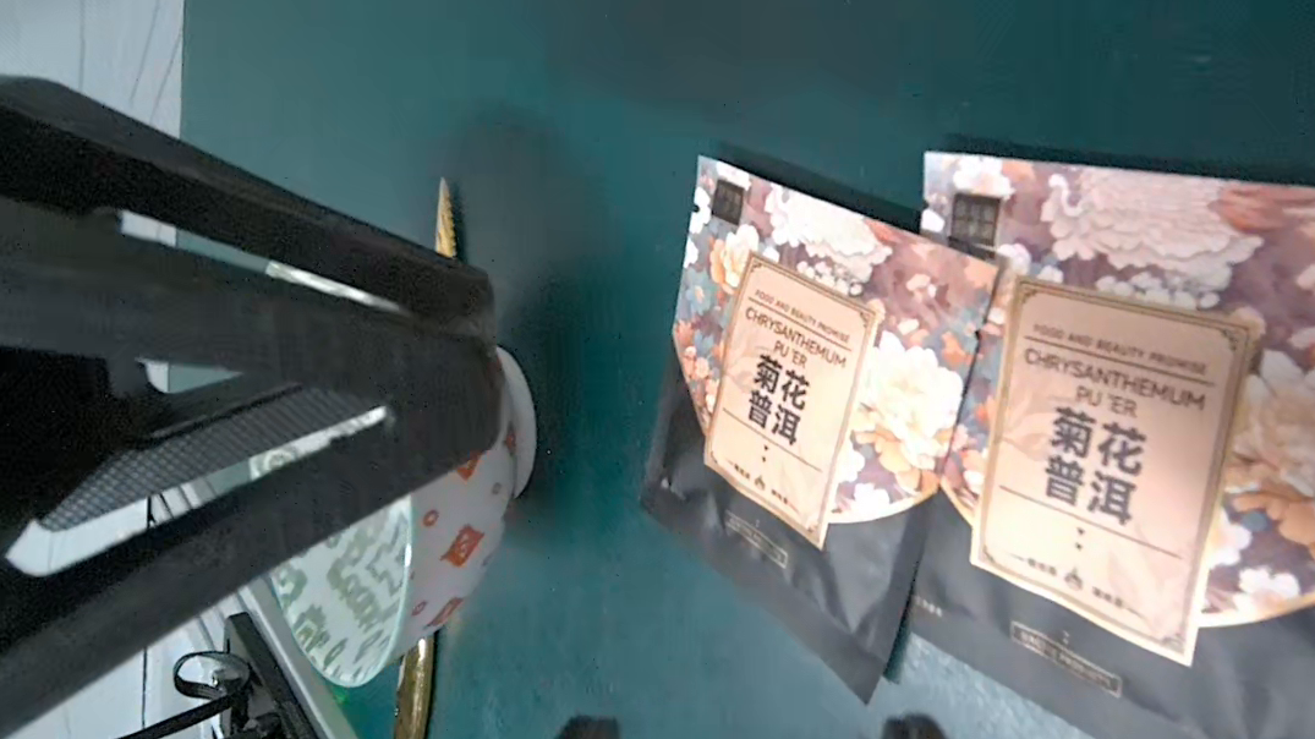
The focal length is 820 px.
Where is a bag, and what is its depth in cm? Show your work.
Location: (828, 310)
Edge pixels: (746, 589), (850, 212)
Span in pixels = √((850 − 746)² + (589 − 212)²) = 391 px
Real span ≈ 8.8 cm
Distance from the camera = focal length × real span ÷ span in pixels = 820 × 8.8 ÷ 391 = 18.5 cm
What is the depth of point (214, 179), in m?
0.127
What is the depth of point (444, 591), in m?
0.217
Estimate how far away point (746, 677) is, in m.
0.200
